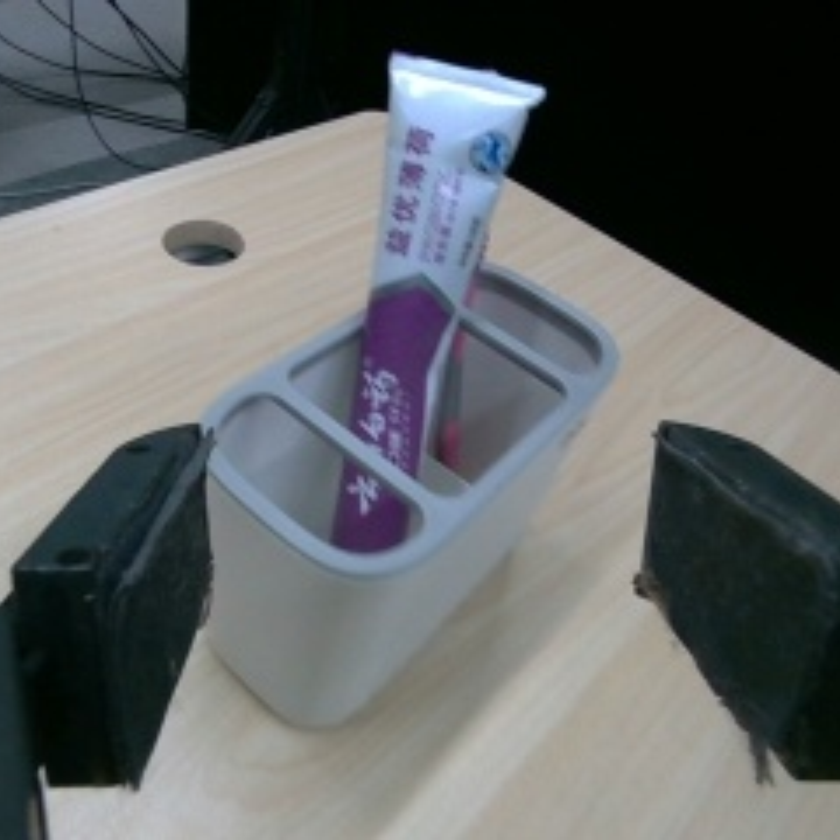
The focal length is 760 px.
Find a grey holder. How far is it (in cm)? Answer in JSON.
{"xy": [327, 614], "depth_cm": 20.7}
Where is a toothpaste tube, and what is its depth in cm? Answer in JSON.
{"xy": [460, 110], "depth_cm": 22.1}
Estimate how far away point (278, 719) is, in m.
0.272
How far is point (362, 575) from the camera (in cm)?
18.8
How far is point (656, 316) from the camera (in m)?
0.486
